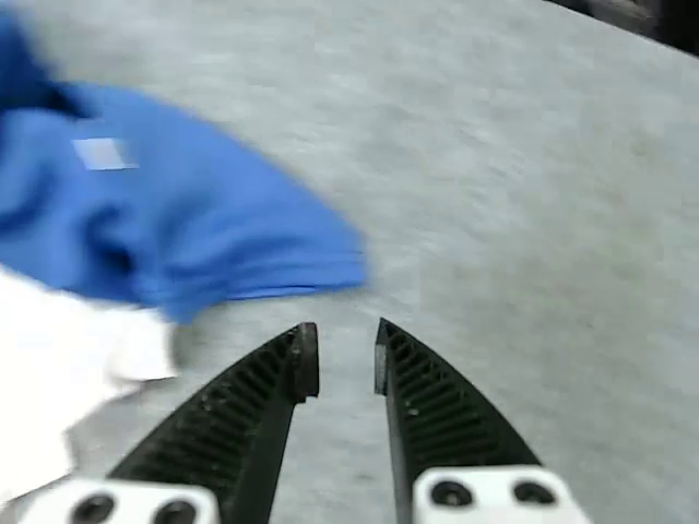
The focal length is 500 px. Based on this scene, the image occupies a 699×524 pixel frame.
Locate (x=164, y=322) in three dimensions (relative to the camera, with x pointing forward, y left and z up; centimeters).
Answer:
(24.1, 8.3, -3.2)

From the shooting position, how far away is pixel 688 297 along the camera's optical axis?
0.267 metres

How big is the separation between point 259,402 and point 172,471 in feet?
0.071

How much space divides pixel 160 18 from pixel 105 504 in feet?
0.909

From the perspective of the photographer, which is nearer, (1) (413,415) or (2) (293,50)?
(1) (413,415)

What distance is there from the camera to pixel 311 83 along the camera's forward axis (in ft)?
0.908

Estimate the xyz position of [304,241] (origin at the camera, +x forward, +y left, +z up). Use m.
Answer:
(0.246, 0.016, 0.007)

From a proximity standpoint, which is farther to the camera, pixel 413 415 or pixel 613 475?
pixel 613 475

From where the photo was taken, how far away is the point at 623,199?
10.76 inches

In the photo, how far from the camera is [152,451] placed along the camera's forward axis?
8.5 centimetres

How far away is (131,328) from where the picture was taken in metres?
0.230

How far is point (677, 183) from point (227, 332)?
0.258m

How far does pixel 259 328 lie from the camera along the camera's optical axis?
25.3cm

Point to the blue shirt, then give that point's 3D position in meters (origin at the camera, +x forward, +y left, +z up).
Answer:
(165, 218), at (0.217, 0.075, 0.016)

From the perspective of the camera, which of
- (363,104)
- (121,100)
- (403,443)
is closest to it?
(403,443)

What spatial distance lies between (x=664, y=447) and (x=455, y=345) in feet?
0.386

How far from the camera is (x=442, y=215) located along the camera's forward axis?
0.267m

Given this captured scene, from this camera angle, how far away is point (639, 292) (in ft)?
0.872

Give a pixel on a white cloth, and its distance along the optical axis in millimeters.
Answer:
(55, 372), 224 millimeters
